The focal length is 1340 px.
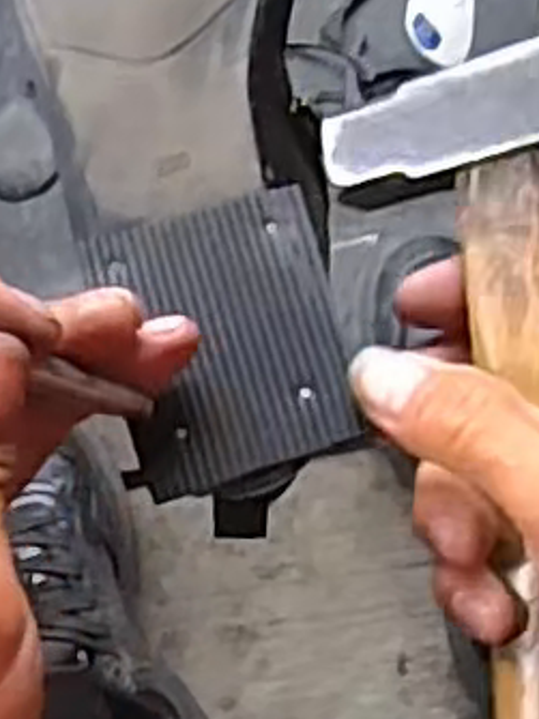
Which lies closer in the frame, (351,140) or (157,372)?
(157,372)

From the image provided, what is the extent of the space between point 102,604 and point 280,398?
1.060ft

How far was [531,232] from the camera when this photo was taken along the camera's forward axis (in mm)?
341

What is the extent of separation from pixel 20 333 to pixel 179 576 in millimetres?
451

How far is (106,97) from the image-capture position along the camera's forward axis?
363 mm

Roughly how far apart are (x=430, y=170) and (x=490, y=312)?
0.040 meters

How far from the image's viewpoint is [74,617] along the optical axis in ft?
2.015

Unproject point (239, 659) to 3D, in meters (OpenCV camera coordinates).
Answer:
(-0.016, 0.161, 0.710)

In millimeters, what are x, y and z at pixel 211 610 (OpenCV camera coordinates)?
(-31, 135, 712)

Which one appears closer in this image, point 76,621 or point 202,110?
point 202,110

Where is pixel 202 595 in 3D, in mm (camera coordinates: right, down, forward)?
(-36, 127, 713)

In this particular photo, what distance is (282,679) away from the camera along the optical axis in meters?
0.714

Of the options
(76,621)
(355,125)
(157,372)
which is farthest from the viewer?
(76,621)

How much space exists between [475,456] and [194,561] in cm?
43.3

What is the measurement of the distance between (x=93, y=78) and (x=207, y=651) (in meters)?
0.417

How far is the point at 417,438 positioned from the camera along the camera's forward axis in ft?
1.025

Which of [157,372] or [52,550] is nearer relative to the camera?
[157,372]

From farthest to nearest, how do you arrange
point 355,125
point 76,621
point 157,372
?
point 76,621
point 355,125
point 157,372

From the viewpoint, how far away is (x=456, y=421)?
11.93 inches

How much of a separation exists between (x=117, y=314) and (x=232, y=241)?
0.052 m

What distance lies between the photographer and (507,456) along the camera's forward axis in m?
0.296

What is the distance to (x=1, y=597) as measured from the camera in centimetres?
26.4

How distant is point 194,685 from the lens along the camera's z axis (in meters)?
0.706
